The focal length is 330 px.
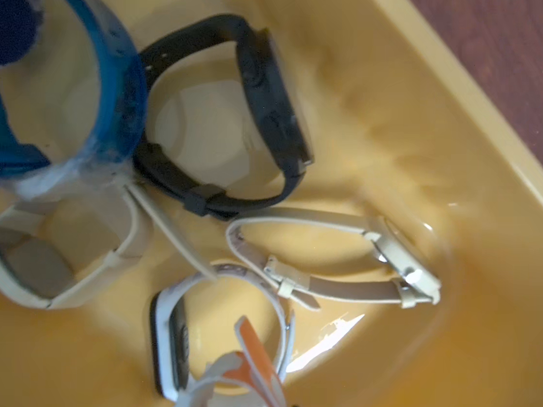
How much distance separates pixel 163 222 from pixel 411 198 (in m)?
0.11

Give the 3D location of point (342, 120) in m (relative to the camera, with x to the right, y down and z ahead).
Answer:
(0.032, -0.034, 0.146)

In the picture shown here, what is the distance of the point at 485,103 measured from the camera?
0.09 meters

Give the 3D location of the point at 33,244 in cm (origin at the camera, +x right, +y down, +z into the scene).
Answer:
(-10.3, 1.7, 14.8)

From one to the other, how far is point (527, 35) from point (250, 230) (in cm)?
14.3

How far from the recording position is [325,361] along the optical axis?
15.7 cm

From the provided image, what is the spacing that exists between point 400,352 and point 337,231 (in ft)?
0.21

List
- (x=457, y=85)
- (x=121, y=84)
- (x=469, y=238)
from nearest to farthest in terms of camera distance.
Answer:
(x=457, y=85), (x=121, y=84), (x=469, y=238)

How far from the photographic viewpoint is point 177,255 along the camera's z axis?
15.4 cm

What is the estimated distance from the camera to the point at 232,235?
14.8cm

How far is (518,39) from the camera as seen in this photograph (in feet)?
0.46

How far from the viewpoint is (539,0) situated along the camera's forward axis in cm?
13.8

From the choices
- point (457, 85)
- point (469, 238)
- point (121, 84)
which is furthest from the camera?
point (469, 238)

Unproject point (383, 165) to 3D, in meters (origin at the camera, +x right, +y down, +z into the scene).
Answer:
(0.051, -0.016, 0.147)

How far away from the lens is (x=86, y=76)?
14.8 cm

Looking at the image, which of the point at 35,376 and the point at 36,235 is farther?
the point at 36,235

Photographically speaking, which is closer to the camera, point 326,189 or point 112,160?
point 112,160

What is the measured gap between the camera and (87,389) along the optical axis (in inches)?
5.41

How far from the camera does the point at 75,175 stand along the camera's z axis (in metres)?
0.12

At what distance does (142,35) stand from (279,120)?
7.3 centimetres

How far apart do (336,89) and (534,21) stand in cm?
8.8

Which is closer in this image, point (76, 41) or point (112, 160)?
point (112, 160)

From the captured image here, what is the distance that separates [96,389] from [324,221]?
4.73 inches
